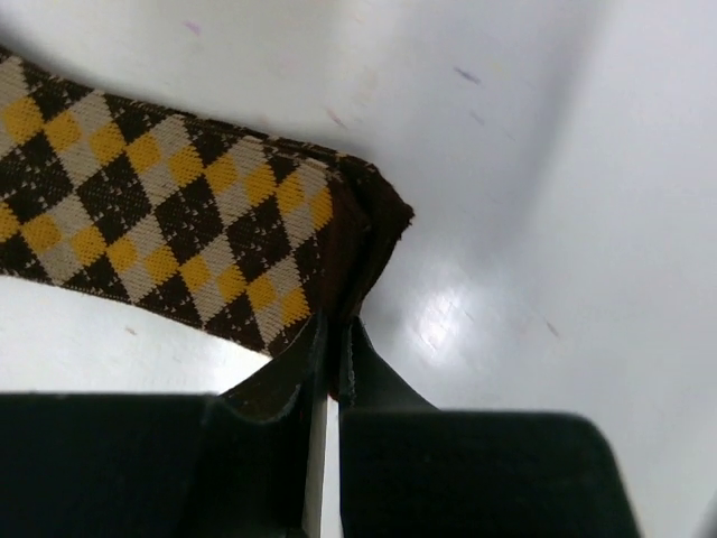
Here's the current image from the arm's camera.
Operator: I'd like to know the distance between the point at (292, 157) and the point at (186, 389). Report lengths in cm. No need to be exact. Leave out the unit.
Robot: 11
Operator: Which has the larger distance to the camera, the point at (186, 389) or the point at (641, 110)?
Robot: point at (186, 389)
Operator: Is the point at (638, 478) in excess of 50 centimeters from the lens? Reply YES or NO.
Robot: NO
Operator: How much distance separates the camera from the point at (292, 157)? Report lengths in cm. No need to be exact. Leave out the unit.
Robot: 16
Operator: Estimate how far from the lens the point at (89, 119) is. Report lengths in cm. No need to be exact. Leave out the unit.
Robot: 16
